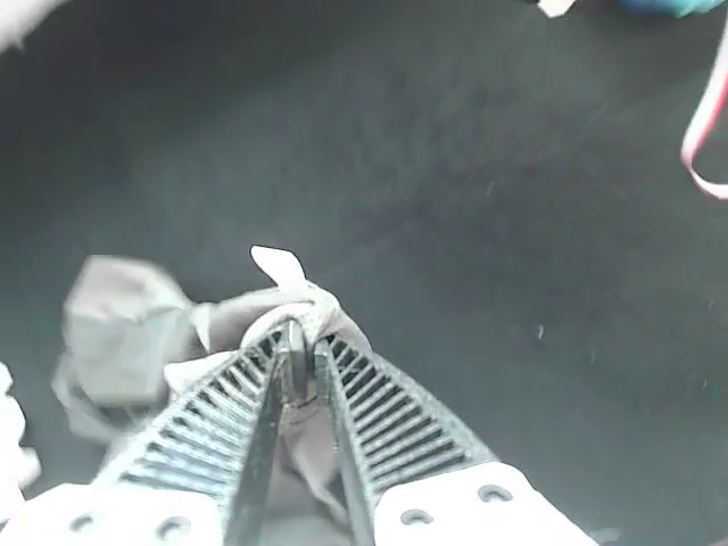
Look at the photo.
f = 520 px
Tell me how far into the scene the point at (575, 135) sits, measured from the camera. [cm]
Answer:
about 35.1 cm
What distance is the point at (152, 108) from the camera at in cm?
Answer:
about 40.4 cm
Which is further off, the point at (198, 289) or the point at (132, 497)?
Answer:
the point at (198, 289)
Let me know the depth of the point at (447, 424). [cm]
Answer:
about 9.4 cm
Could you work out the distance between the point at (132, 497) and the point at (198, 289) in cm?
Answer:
about 31.0 cm
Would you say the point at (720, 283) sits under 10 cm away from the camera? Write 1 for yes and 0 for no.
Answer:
0
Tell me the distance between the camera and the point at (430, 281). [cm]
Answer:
about 34.9 cm
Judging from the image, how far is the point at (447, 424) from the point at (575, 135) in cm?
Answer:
about 31.2 cm
